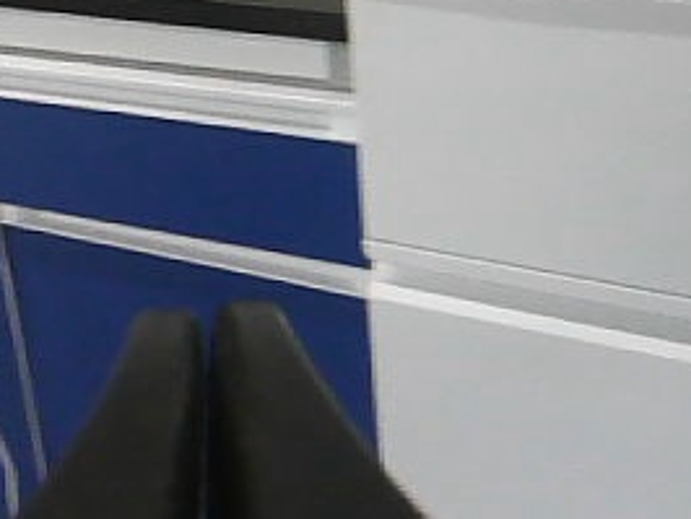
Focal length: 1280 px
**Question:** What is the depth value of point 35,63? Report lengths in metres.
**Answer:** 1.036 meters

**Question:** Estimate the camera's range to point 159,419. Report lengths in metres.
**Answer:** 0.095 meters

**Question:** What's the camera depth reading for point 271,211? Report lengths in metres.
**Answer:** 1.019 meters

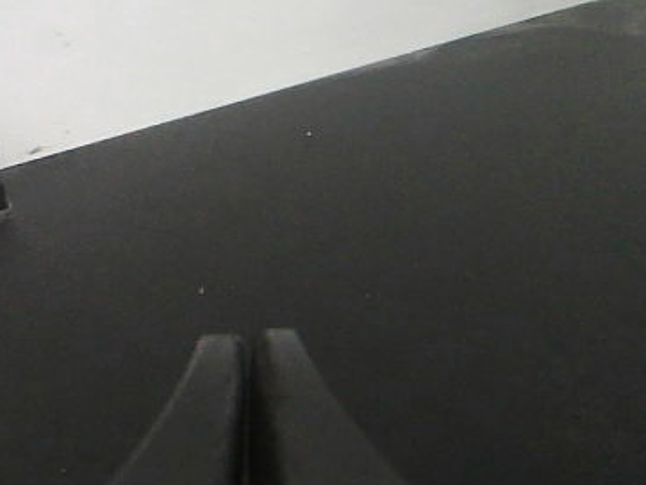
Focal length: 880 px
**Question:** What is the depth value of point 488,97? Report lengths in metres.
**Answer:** 0.885 meters

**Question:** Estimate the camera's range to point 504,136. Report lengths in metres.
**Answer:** 0.796 meters

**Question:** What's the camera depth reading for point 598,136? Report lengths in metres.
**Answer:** 0.787 meters

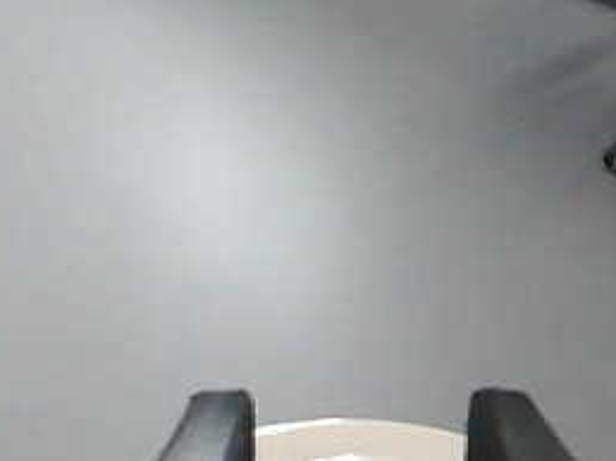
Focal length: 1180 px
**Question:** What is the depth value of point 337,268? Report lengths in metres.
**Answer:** 1.860 meters

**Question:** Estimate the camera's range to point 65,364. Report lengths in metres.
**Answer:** 1.593 meters

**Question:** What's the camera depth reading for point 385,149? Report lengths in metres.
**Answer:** 2.037 meters

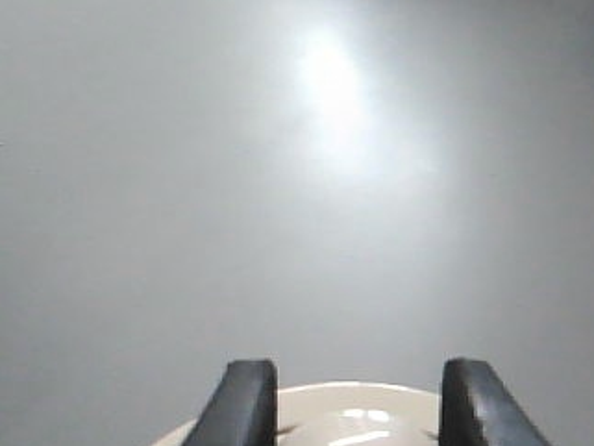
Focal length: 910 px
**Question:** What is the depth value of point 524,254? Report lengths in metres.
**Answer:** 1.804 meters

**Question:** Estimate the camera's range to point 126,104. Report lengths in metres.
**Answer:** 2.354 meters

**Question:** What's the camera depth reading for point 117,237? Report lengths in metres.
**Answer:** 1.890 meters

